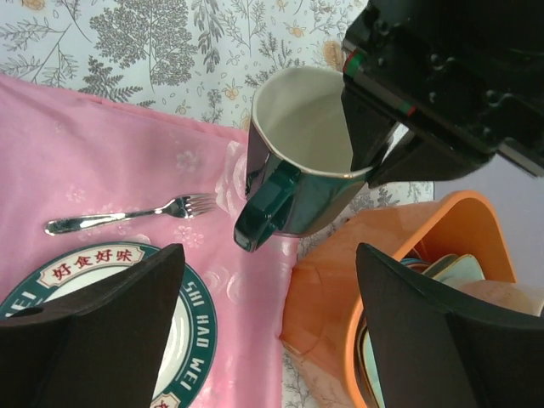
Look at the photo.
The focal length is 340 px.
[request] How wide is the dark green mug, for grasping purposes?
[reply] Probably around 6.9 centimeters.
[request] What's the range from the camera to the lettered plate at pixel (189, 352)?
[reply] Looks like 35.4 centimeters.
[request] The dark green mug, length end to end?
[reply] That's around 10.6 centimeters.
